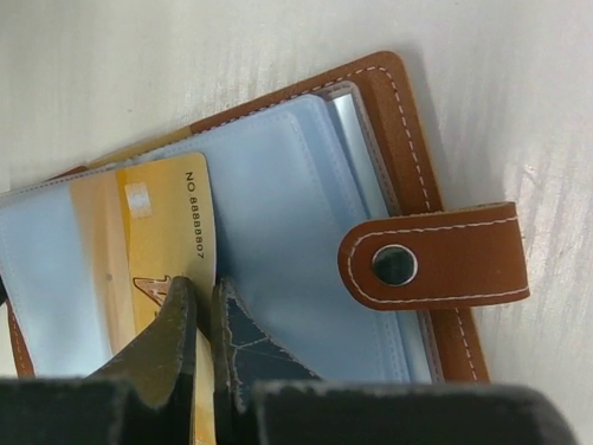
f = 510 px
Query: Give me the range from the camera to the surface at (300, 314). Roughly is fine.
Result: Roughly 140mm from the viewpoint.
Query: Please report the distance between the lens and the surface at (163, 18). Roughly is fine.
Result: 143mm, roughly.
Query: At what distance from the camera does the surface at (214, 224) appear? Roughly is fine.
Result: The camera is 142mm from the surface at (214, 224).
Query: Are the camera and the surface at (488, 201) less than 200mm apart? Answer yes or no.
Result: Yes
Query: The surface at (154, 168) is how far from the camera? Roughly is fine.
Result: Estimated at 146mm.
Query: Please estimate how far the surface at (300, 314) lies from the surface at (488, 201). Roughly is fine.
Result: About 54mm.
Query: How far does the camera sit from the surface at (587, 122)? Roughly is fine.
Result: Estimated at 124mm.
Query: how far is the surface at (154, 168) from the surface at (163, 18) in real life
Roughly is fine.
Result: Straight line: 43mm.
